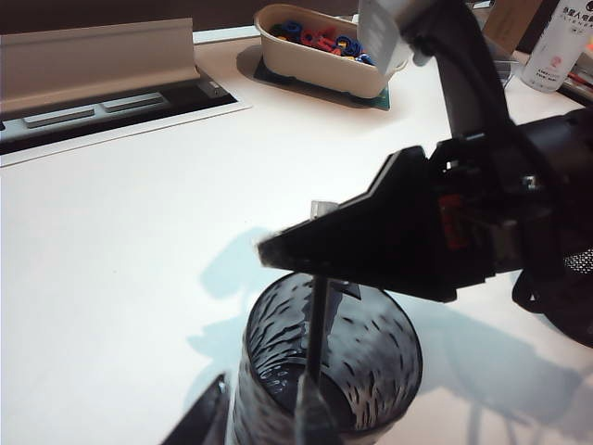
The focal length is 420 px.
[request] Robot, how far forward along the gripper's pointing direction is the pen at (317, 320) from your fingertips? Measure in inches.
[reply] 3.2
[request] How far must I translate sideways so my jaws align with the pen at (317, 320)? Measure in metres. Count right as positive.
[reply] +0.014
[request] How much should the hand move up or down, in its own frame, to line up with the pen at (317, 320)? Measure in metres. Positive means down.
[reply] +0.052
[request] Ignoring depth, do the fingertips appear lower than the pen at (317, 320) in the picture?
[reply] yes
